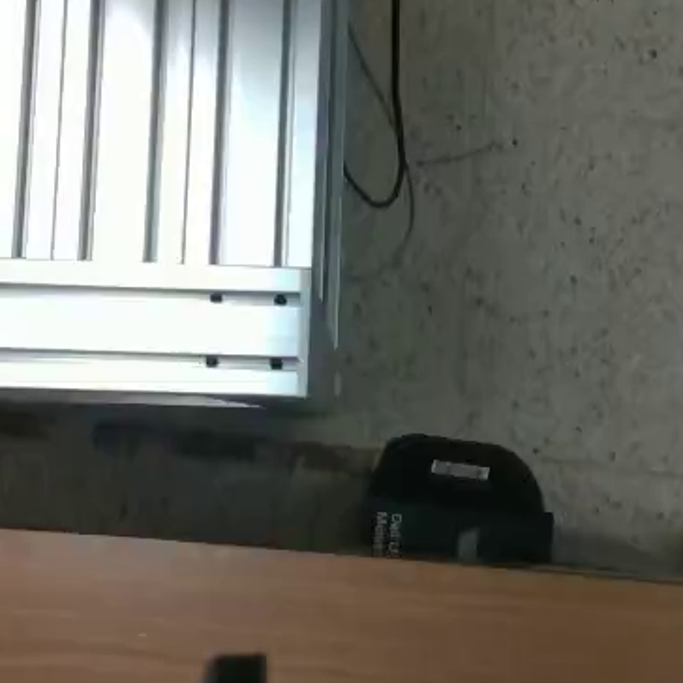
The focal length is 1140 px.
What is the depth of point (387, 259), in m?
1.33
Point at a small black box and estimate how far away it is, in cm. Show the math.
Pixel: (453, 505)
Edge pixels: (367, 493), (545, 505)
Size in the image = sqrt((545 - 367)^2 + (505 - 493)^2) = 178 px
Real size: about 14.1 cm
Depth = focal length * real size / size in the image = 1140 * 14.1 / 178 = 90.3 cm
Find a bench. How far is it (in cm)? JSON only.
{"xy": [319, 623], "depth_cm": 56.9}
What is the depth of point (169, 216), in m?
0.59
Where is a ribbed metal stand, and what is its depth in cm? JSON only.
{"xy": [36, 117], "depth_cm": 59.5}
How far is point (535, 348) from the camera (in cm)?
132.2
